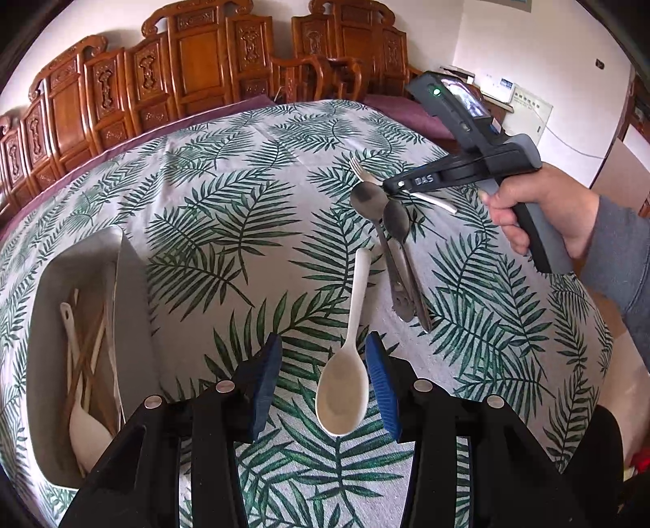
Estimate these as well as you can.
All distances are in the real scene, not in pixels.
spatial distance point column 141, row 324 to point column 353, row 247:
19 cm
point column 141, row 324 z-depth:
15 cm
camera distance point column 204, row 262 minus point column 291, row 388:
6 cm
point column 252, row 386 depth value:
8 cm
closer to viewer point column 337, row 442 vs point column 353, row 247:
Point column 337, row 442
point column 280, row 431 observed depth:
13 cm
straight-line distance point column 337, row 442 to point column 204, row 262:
18 cm
